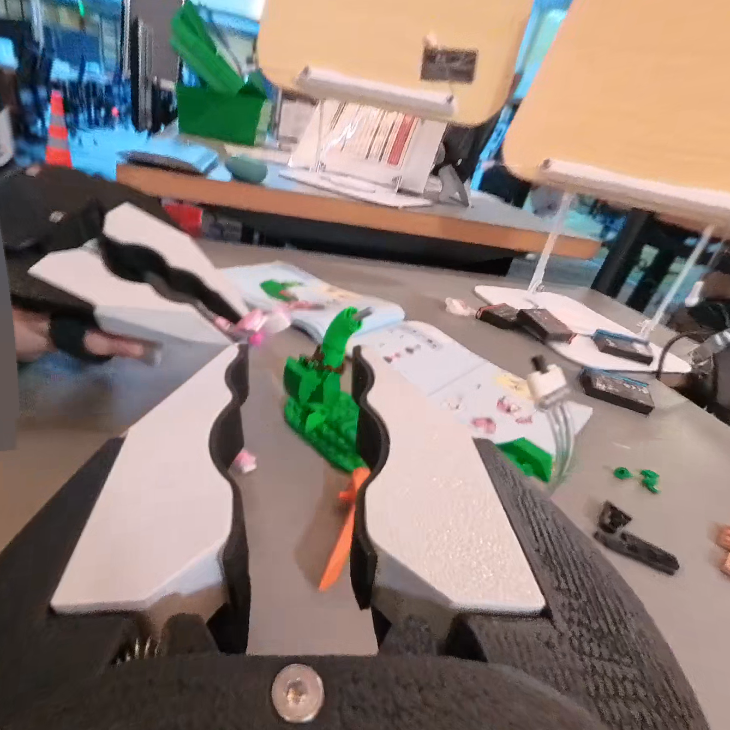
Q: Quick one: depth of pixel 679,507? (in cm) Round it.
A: 31 cm, roughly.
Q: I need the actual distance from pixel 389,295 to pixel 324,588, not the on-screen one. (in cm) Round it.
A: Roughly 41 cm in a straight line.
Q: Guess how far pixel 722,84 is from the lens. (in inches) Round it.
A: It's 19 in away.
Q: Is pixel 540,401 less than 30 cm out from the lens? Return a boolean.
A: true
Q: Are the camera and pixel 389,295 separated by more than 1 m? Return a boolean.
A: false
